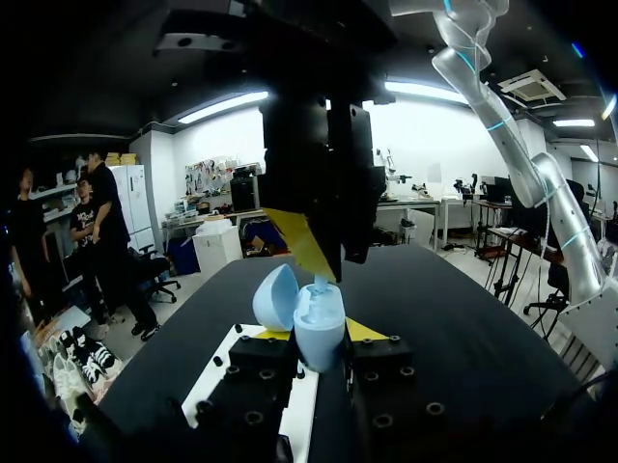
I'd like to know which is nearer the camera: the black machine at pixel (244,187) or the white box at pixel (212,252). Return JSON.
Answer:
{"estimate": "white box"}
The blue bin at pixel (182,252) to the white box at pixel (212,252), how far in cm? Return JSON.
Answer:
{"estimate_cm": 93.9}
